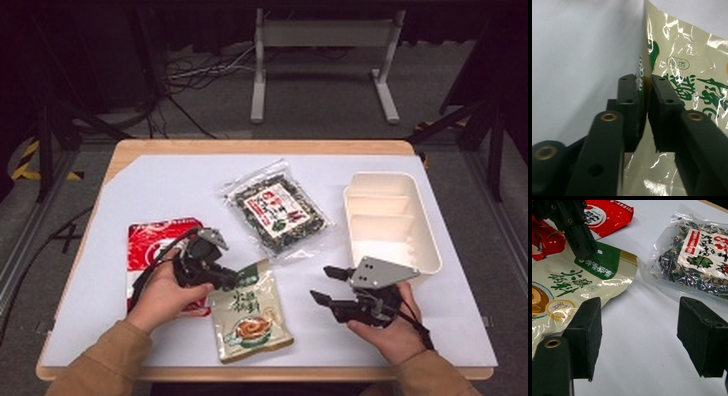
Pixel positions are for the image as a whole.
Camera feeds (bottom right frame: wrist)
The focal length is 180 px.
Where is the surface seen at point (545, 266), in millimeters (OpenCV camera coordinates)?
(-117, -43, 241)

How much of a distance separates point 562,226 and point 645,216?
8.41 inches

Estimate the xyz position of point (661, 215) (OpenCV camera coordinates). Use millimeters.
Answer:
(68, -180, 385)

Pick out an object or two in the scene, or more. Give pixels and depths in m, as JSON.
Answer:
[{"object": "pouch", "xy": [546, 294], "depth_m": 0.205}]

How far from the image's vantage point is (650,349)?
176 millimetres

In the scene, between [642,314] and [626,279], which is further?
[626,279]

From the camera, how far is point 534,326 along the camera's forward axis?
0.17m

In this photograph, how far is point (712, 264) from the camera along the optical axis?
24.9cm

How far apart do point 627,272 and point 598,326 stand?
0.14 meters

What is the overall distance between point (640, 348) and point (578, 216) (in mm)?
173

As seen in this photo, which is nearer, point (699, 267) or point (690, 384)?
point (690, 384)

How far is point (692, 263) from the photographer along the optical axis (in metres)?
0.24

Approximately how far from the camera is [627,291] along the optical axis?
0.743ft

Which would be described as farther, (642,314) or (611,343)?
(642,314)

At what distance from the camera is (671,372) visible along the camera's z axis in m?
0.16

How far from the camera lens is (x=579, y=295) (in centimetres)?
21.1

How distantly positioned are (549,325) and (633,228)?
240 mm

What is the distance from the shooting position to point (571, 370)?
5.7cm
